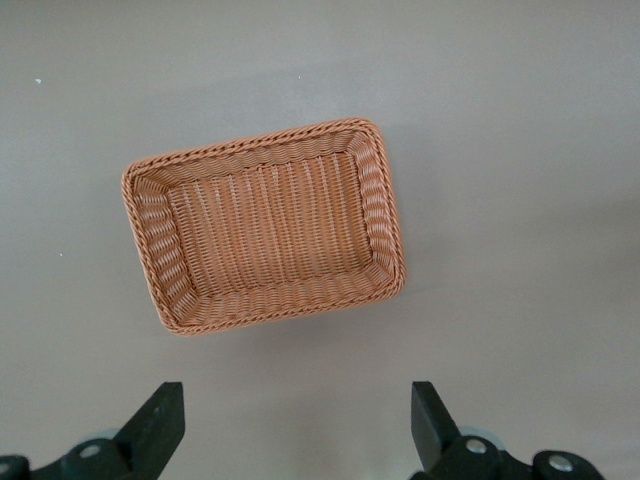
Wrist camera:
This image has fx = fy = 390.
Prompt: What planar nudge makes the fingers point straight at the brown wicker basket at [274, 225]? Use cm. Just the number. Use signs: + is right and up.
Response: (-6.1, 5.4)

Prompt: camera to the brown wicker basket distance pls
Use cm. Just the number.
Response: 56.0

